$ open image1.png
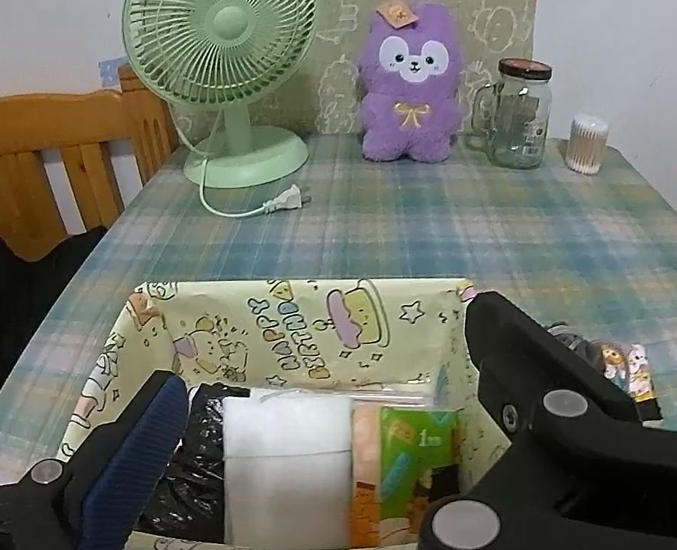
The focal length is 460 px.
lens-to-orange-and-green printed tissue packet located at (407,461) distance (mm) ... 201
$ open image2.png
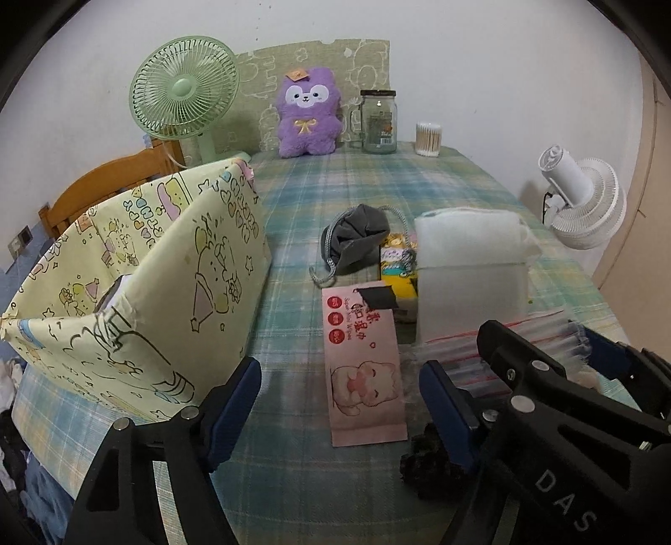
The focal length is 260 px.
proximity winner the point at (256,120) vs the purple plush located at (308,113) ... purple plush located at (308,113)
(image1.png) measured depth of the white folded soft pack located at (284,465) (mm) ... 203
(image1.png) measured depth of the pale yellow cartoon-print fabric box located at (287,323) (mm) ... 264
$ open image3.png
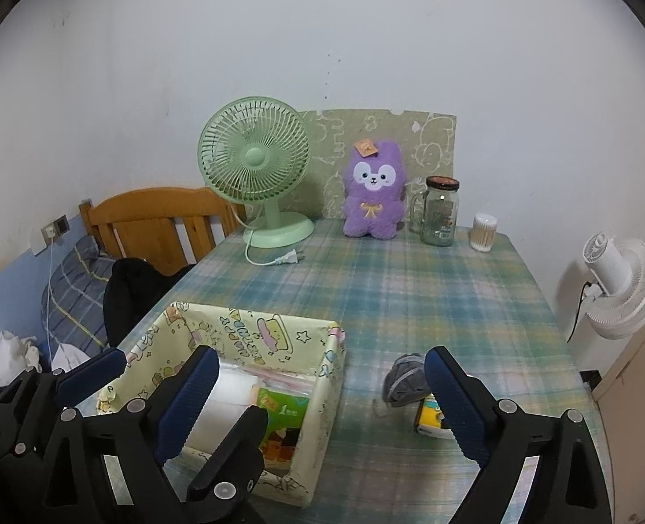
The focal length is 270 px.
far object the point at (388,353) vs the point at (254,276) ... point at (254,276)
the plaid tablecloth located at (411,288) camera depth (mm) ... 434
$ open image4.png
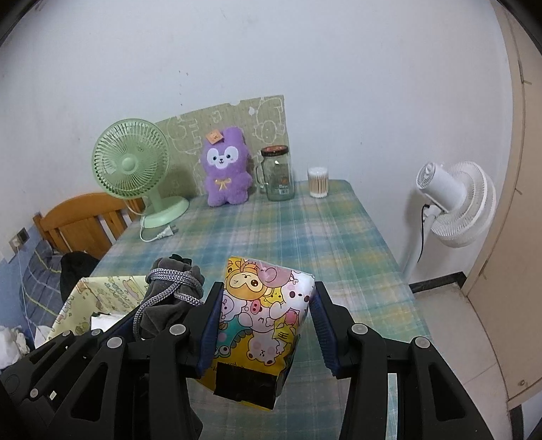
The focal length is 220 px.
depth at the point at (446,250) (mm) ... 849
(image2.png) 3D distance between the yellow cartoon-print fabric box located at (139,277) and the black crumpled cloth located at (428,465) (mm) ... 132
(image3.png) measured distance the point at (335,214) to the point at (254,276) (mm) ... 303
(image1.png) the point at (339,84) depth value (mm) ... 647
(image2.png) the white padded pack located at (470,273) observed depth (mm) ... 129
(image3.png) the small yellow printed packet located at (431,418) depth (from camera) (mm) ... 216
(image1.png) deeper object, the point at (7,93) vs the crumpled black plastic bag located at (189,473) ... point at (7,93)
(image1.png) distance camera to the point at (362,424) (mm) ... 211
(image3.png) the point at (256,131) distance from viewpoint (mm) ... 444
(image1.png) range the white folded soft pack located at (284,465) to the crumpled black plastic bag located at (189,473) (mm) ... 55
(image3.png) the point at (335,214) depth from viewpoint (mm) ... 708
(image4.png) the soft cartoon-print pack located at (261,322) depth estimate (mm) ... 95
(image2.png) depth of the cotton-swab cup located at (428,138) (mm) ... 443
